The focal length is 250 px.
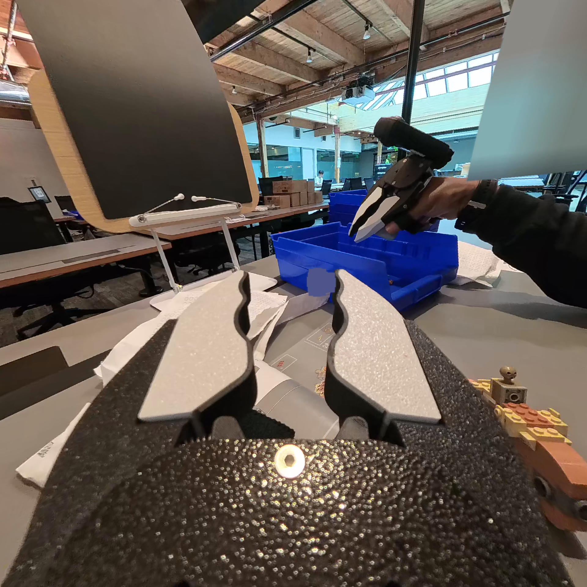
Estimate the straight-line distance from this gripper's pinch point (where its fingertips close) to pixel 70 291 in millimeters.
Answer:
1707

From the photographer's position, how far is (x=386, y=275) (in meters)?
0.322

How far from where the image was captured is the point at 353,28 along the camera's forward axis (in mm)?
4392

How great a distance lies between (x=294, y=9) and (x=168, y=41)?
4019mm

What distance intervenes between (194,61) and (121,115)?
21.1cm

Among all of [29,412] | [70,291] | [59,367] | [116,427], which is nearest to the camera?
[116,427]

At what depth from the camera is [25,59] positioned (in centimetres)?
381.1

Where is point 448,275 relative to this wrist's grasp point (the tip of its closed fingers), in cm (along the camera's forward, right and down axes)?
(27.8, 26.6, -1.9)

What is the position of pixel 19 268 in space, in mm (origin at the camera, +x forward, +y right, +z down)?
(1213, -1349, -121)

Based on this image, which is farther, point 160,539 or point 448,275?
point 448,275

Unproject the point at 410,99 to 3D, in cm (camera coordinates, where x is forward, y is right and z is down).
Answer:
(128.1, 61.0, -101.0)

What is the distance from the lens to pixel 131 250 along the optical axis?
1445mm

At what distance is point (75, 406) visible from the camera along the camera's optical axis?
259 mm

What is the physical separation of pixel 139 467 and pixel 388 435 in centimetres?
5.7

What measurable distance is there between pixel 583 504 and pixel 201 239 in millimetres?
1930

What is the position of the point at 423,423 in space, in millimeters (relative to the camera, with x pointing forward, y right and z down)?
(60, 32, 32)

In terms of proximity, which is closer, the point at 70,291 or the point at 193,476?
the point at 193,476

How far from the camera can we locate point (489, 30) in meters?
4.134

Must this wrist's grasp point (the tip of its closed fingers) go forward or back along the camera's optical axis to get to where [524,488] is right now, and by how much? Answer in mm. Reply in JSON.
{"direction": "back", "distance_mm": 94}

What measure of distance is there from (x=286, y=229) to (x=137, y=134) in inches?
90.24

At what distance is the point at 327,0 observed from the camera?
3649mm

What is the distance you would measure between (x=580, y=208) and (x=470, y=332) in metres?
4.176

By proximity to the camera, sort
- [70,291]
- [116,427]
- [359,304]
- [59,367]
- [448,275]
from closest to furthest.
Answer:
[116,427] < [359,304] < [59,367] < [448,275] < [70,291]

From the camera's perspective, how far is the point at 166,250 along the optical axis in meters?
1.859

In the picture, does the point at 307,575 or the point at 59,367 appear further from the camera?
the point at 59,367

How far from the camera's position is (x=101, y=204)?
39.0 centimetres

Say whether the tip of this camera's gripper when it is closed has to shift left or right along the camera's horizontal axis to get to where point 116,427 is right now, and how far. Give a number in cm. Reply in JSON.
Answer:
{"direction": "left", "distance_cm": 4.1}
